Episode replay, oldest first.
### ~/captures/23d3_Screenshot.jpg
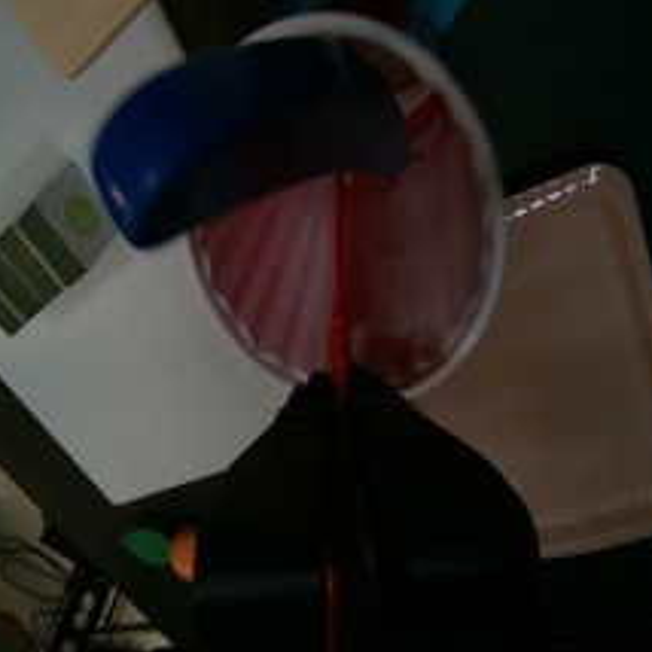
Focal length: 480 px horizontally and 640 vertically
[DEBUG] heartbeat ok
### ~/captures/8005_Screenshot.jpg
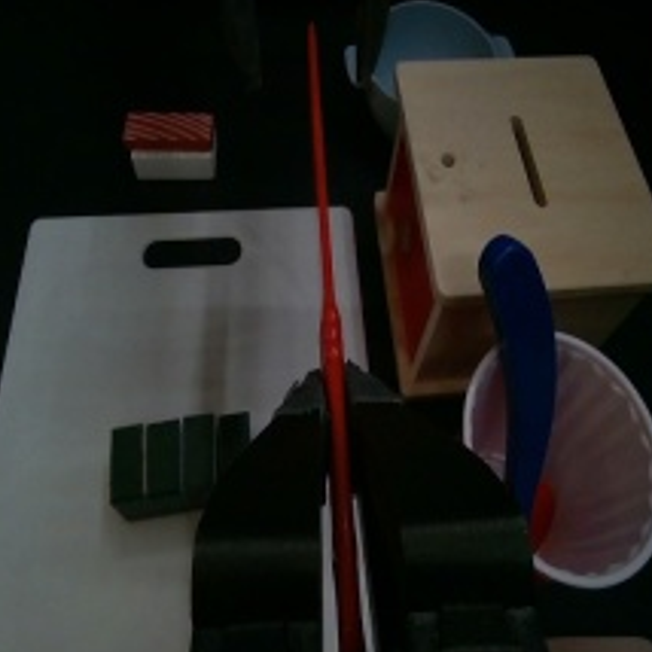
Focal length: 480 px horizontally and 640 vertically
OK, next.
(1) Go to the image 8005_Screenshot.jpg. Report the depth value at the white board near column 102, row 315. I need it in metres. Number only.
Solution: 0.369
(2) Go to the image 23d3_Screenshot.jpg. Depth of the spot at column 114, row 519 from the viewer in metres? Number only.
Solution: 0.489
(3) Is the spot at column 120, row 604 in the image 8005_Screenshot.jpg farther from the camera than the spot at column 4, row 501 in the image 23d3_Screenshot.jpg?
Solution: nope
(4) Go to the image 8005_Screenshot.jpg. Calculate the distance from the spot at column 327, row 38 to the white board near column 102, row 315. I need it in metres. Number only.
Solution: 0.325
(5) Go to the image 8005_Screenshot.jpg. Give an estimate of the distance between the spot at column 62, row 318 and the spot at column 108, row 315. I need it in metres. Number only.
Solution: 0.035
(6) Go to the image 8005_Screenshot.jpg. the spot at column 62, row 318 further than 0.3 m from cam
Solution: yep
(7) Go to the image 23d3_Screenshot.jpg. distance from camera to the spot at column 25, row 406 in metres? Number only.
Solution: 0.423
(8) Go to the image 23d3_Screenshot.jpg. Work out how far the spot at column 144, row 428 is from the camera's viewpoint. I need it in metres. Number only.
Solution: 0.401
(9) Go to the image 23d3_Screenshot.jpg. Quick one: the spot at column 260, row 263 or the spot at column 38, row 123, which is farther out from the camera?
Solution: spot at column 38, row 123
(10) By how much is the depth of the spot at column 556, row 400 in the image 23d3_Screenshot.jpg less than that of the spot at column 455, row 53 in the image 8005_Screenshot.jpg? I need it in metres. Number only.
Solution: 0.166
